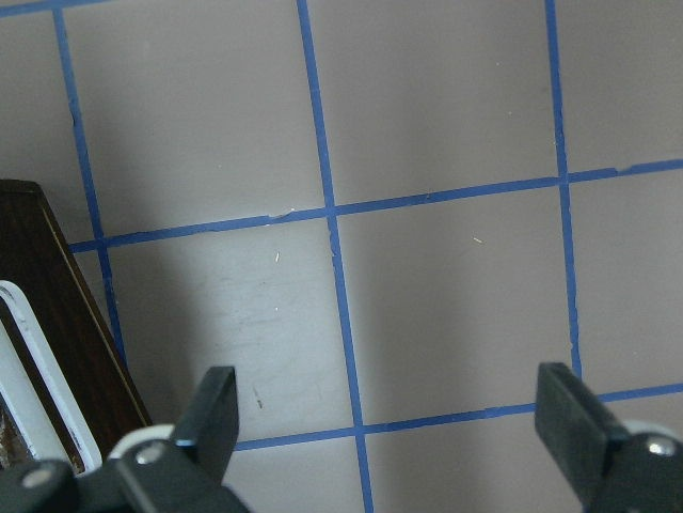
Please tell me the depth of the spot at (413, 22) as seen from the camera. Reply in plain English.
The spot at (413, 22) appears at a camera distance of 18.9 in.
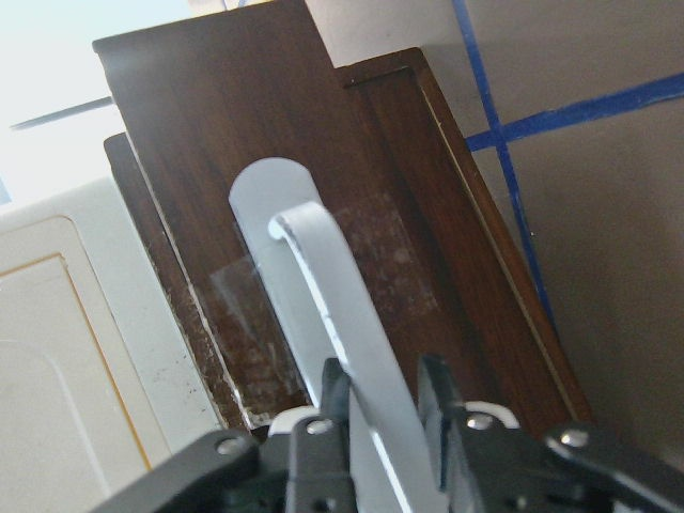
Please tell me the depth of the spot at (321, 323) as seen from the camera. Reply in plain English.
The spot at (321, 323) appears at a camera distance of 6.2 in.
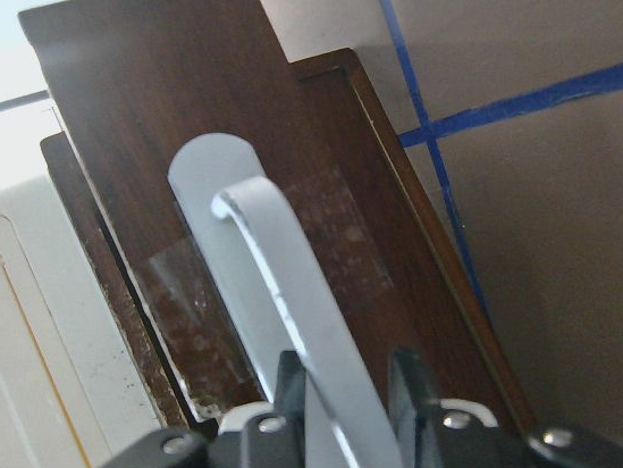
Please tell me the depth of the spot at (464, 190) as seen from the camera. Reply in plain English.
The spot at (464, 190) appears at a camera distance of 12.4 in.
